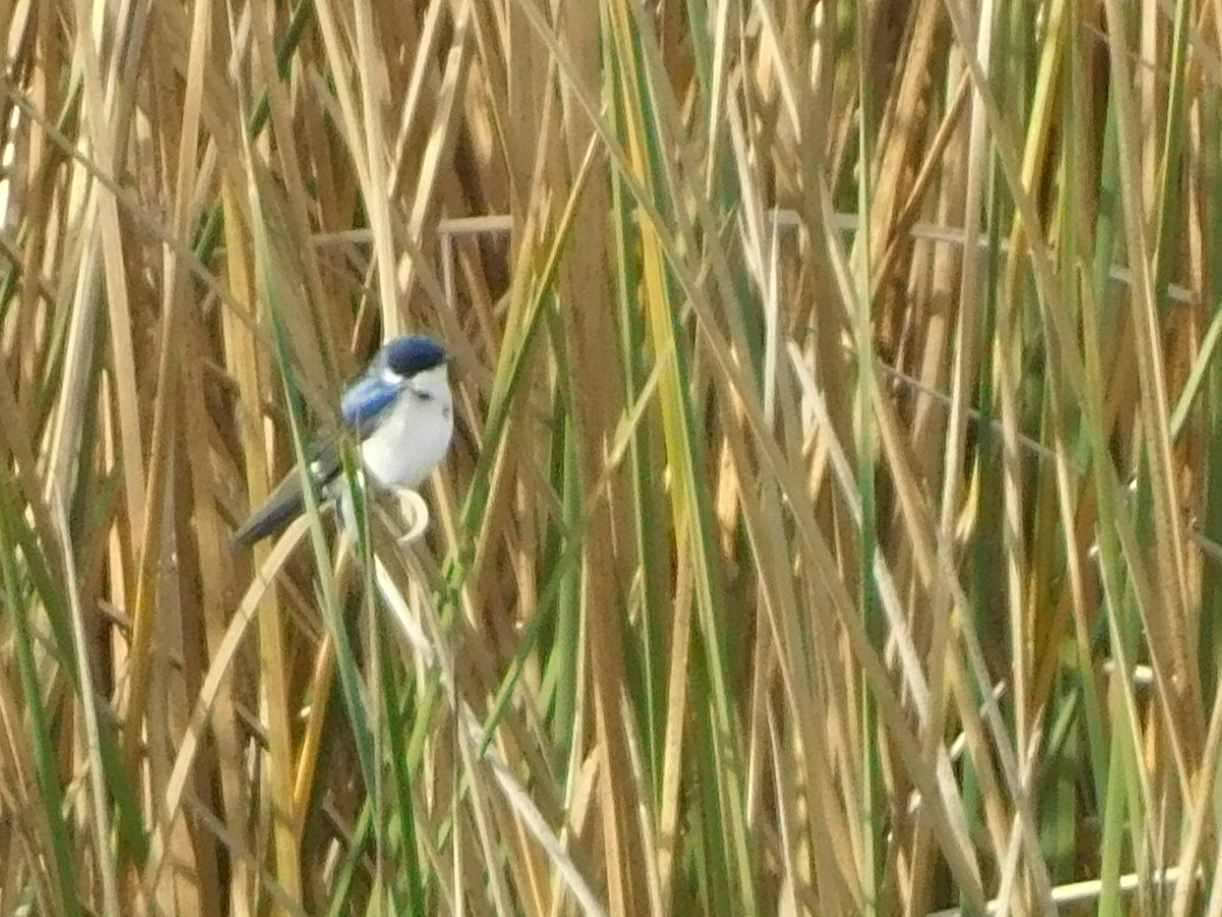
Prompt: How far does point x=830, y=335 lie from the point of view of this shot?
Response: 1172 mm

Prompt: How far does the blue and white bird at x=379, y=430 lie from the point of view of this shot?
Response: 1432 mm

Prompt: How far does point x=601, y=413 lie from the point of view of this shot?
Response: 1168 mm

Prompt: How far does point x=228, y=103 lie from the point of view of this shot?
Response: 1156 mm

Prompt: How far does point x=568, y=348 lie from the point of view of this shot?
Response: 1159 mm

